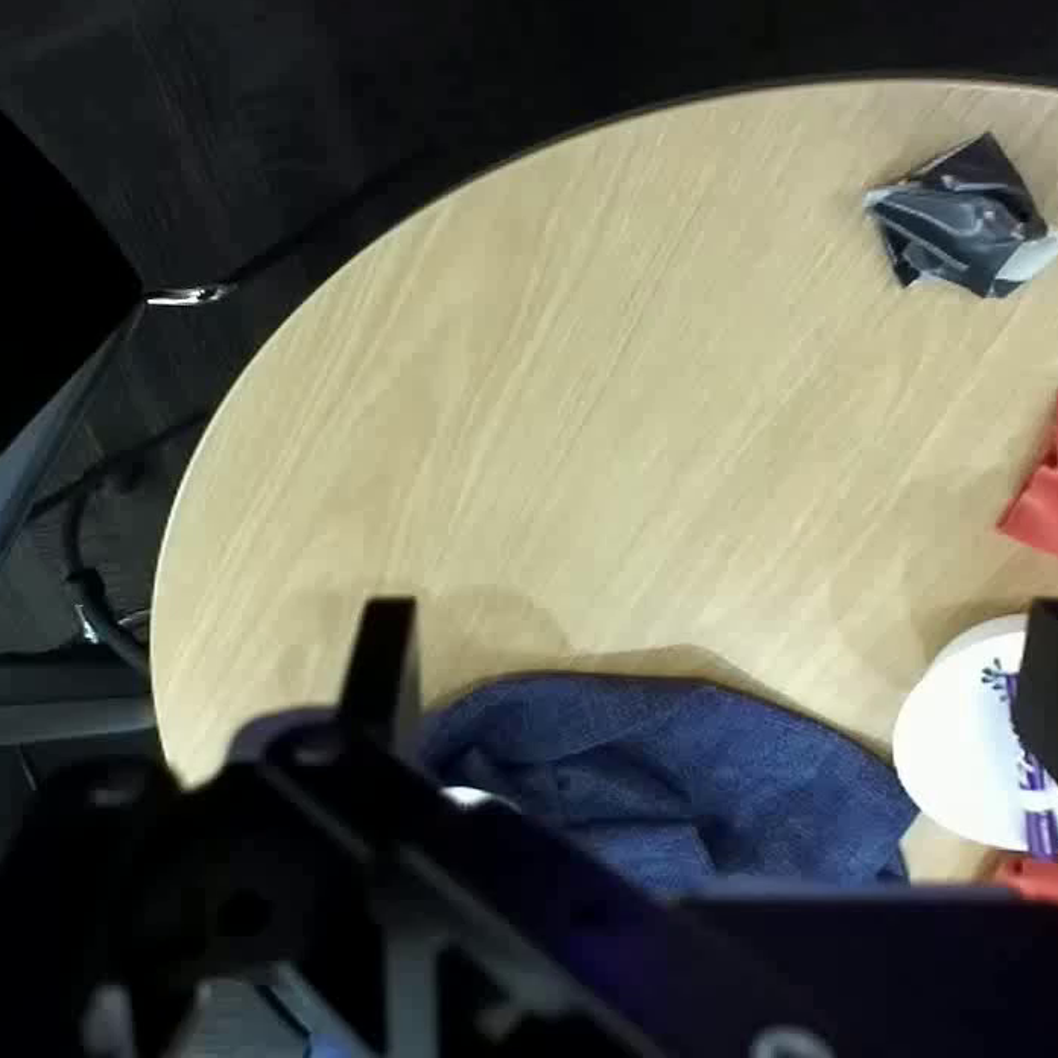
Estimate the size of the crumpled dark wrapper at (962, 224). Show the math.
Physical size ≈ 7.0 cm
Endpoints: (931, 162), (1000, 297)
Size in pixels = sqrt((1000 - 931)^2 + (297 - 162)^2) = 152 px
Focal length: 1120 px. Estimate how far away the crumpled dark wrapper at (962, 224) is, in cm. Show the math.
Depth = focal length * physical size / size in pixels = 1120 * 7.0 / 152 = 51.6 cm
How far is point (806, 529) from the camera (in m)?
0.619
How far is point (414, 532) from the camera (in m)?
0.672
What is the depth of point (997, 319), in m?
0.540
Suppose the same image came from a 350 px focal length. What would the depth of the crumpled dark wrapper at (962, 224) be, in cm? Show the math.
Depth = focal length * physical size / size in pixels = 350 * 7.0 / 152 = 16.1 cm
